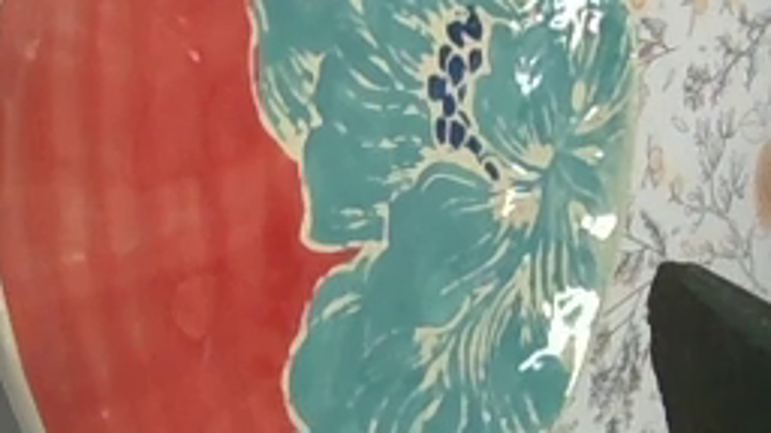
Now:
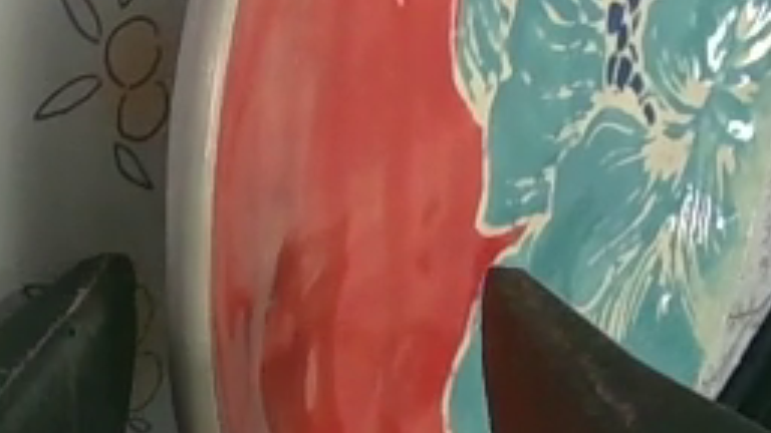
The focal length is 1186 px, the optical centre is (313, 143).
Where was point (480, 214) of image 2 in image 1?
[304, 233]
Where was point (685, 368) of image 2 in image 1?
[554, 392]
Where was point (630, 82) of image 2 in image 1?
[466, 143]
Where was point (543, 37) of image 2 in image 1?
[354, 97]
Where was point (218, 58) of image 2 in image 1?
out of view
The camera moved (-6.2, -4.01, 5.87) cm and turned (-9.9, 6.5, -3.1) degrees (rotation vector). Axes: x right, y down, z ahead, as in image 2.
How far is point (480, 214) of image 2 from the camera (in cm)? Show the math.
Same point in image 1: (304, 233)
Lens distortion: small
With the camera's turn undone = (304, 233) rotated by (9.9, -6.5, 3.1) degrees = (169, 23)
Shift in x = 169 - 480 = -311 px
Pixels from centre = 169 - 313 = -144 px
Depth = (focal length · move right - pixels from centre · move ahead) / shift = (1186 · (-6.2) - (-144) · 5.87) / (-311) = (-7353.2 - (-845.28)) / (-311) = -6507.92 / (-311) = 20.9 cm
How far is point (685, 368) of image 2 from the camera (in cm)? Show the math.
Same point in image 1: (554, 392)
Lens distortion: small
With the camera's turn undone = (554, 392) rotated by (9.9, -6.5, 3.1) degrees = (405, 190)
Shift in x = 405 - 685 = -280 px
Pixels from centre = 405 - 313 = 92 px
Depth = (focal length · move right - pixels from centre · move ahead) / shift = (1186 · (-6.2) - 92 · 5.87) / (-280) = (-7353.2 - 540.04) / (-280) = -7893.24 / (-280) = 28.2 cm
